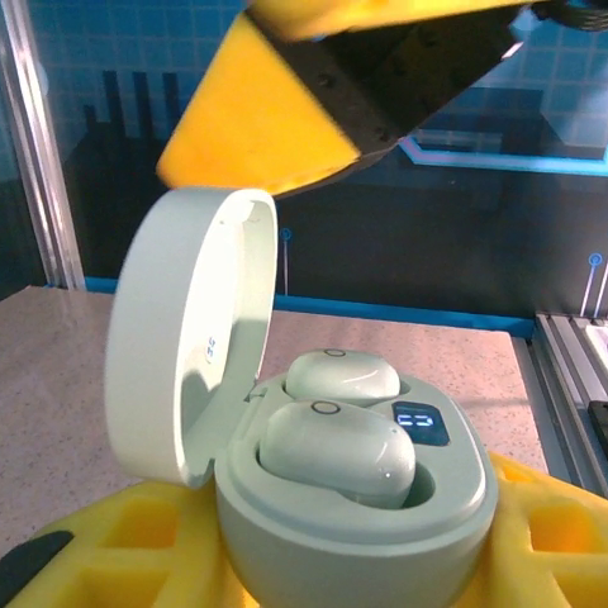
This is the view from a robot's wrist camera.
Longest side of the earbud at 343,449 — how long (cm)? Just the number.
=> 2.0
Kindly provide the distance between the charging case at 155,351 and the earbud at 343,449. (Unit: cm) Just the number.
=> 2.5
